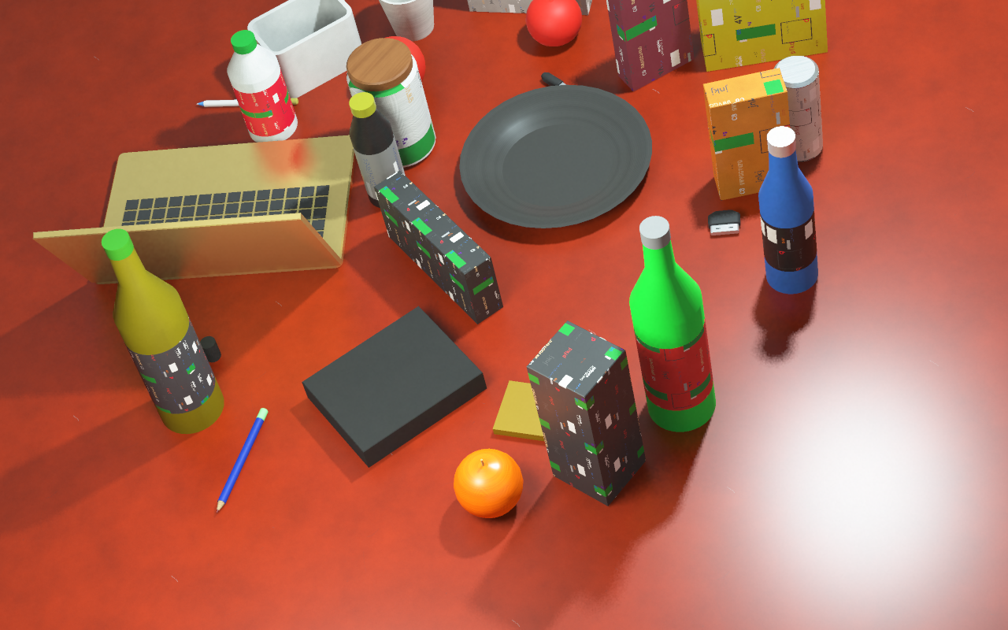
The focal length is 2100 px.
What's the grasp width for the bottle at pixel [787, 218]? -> 0.2 ft.
